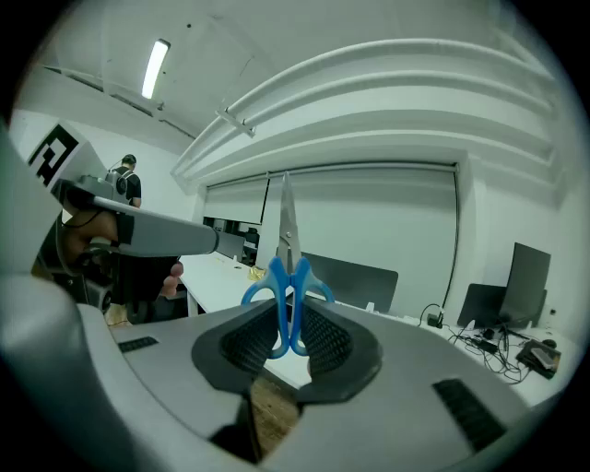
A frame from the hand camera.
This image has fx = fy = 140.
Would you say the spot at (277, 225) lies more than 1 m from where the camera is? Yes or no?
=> yes
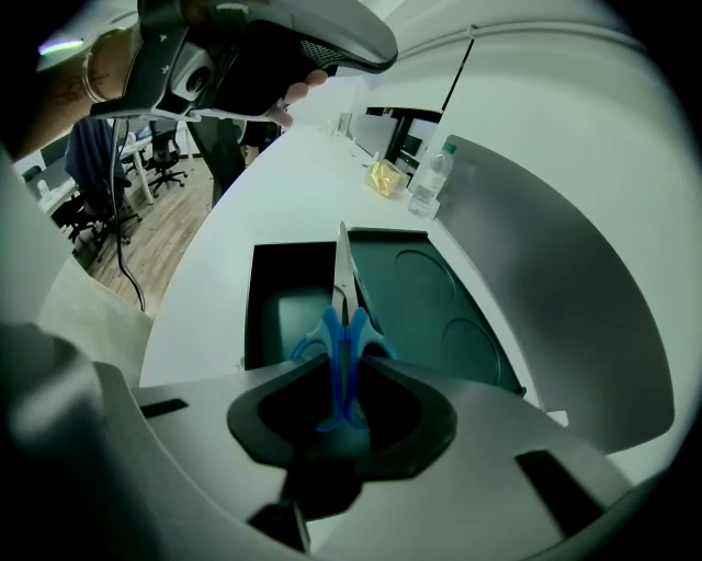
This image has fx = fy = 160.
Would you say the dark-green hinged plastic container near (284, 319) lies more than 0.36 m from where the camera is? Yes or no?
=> no
